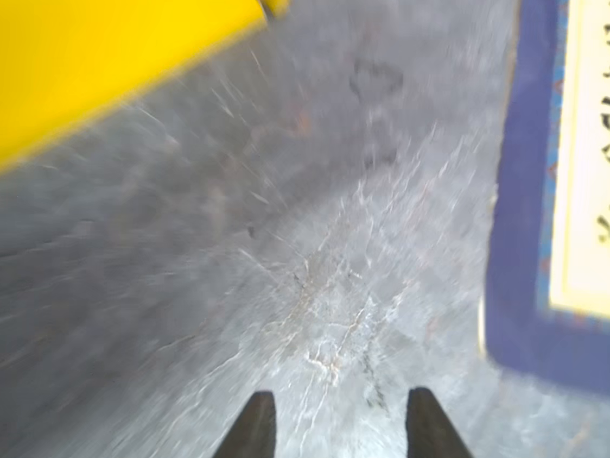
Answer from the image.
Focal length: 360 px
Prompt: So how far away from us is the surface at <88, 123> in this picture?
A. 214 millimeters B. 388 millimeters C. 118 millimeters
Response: A

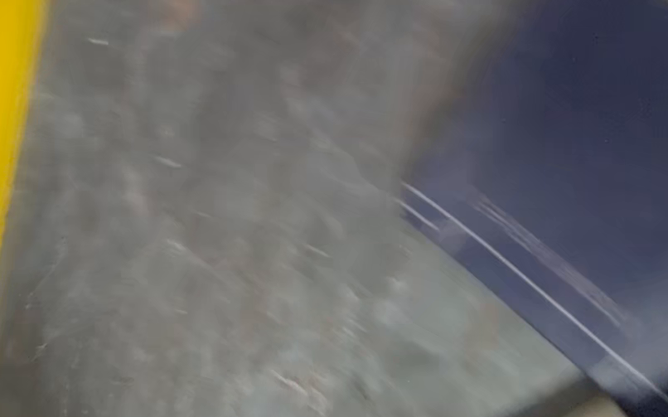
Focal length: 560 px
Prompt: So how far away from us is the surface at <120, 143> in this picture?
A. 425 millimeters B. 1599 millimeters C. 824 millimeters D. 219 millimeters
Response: D

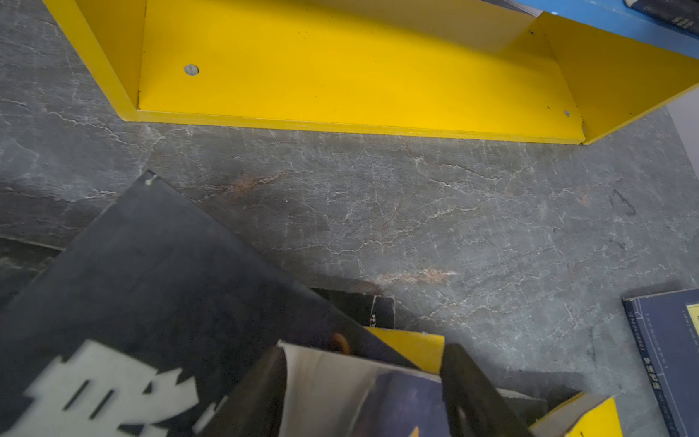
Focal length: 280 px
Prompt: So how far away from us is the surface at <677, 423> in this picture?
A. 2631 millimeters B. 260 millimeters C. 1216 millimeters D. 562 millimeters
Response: B

